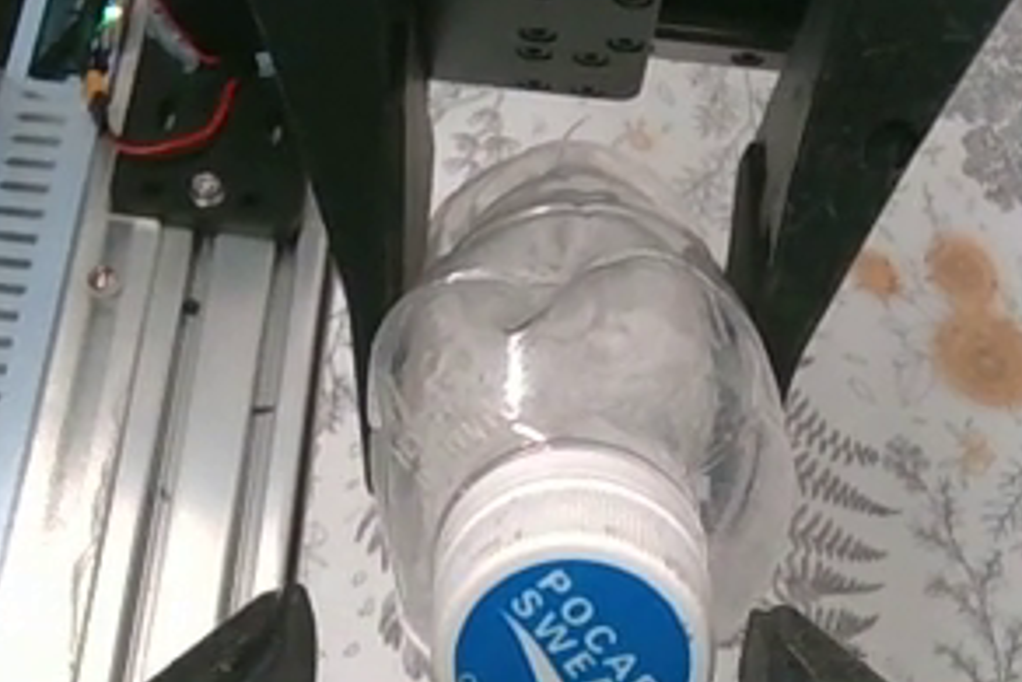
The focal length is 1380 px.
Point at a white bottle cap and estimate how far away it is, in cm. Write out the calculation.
Location: (572, 550)
Opposite edges: (435, 612), (708, 612)
Apparent span = 708 − 435 = 273 px
Actual span ≈ 3.0 cm
Depth = focal length × actual span / apparent span = 1380 × 3.0 / 273 = 15.2 cm
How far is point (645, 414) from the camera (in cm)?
17.8
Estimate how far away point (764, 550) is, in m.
0.189
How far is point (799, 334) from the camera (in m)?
0.215
